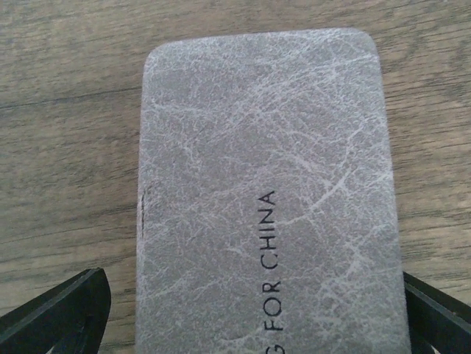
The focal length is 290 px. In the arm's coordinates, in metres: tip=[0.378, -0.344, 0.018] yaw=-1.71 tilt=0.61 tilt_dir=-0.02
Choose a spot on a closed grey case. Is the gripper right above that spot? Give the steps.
Closed grey case: pixel (265, 200)
Where the gripper would land: (240, 284)
Gap right in the image ≈ 0.009 m
Gap up in the image ≈ 0.024 m
Image right, in the arm's axes = (cos(yaw), sin(yaw)) = (cos(-1.71), sin(-1.71)) = (-0.139, -0.990)
Image up, in the arm's axes = (-sin(yaw), cos(yaw)) = (0.990, -0.139)
Move = gap right · image right + gap up · image up = 0.009 · (-0.139, -0.990) + 0.024 · (0.990, -0.139) = (0.023, -0.012) m
Target = tip + move = (0.378, -0.344) + (0.023, -0.012) = (0.401, -0.356) m
Length of the move = √(0.023² + (-0.012)²) = 0.026 m
Lined up (within 0.02 m)? 0.026 ≥ 0.02, so no
